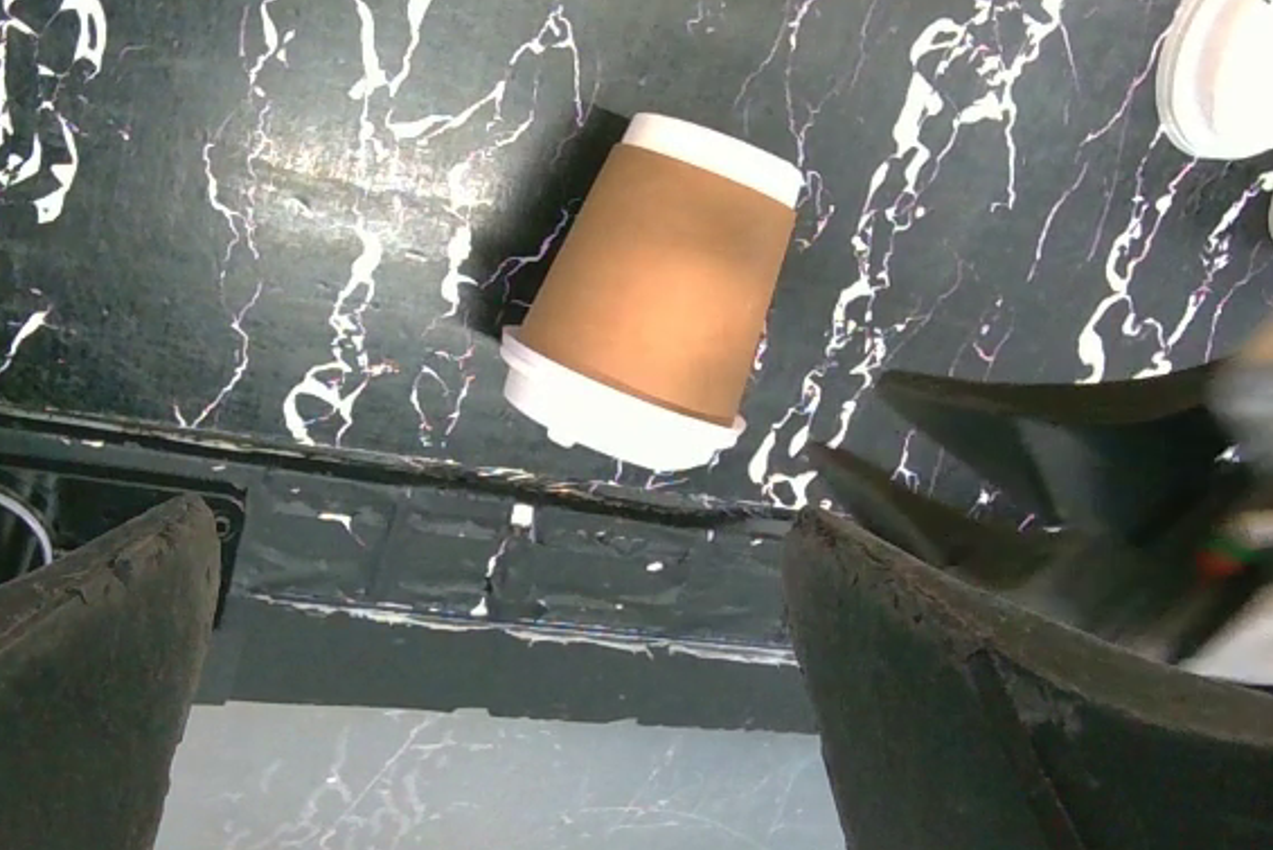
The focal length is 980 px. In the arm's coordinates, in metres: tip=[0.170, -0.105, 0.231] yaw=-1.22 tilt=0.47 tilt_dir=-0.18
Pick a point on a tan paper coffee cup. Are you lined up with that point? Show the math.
Tan paper coffee cup: at (631, 348)
Going straight down, the gripper lands at: (349, 173)
Error right in the image: about 0.078 m
Error up in the image: about -0.042 m
Image right, in the arm's axes = (cos(yaw), sin(yaw)) = (cos(-1.22), sin(-1.22)) = (0.344, -0.939)
Image up, in the arm's axes = (-sin(yaw), cos(yaw)) = (0.939, 0.344)
Move = error right * image right + error up * image up = 0.078 * (0.344, -0.939) + (-0.042) * (0.939, 0.344) = (-0.013, -0.088) m
Goal = tip + move = (0.170, -0.105) + (-0.013, -0.088) = (0.157, -0.193) m
Length of the move = sqrt((-0.013)^2 + (-0.088)^2) = 0.089 m
Lined up (within 0.02 m)? 0.089 >= 0.02, so no
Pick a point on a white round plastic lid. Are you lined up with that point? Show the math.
White round plastic lid: at (1269, 34)
Going straight down, the gripper lands at: (349, 173)
Error right in the image: about 0.357 m
Error up in the image: about 0.039 m
Image right, in the arm's axes = (cos(yaw), sin(yaw)) = (cos(-1.22), sin(-1.22)) = (0.344, -0.939)
Image up, in the arm's axes = (-sin(yaw), cos(yaw)) = (0.939, 0.344)
Move = error right * image right + error up * image up = 0.357 * (0.344, -0.939) + 0.039 * (0.939, 0.344) = (0.159, -0.322) m
Goal = tip + move = (0.170, -0.105) + (0.159, -0.322) = (0.329, -0.427) m
Length of the move = sqrt(0.159^2 + (-0.322)^2) = 0.359 m
Lined up (within 0.02 m)? 0.359 >= 0.02, so no
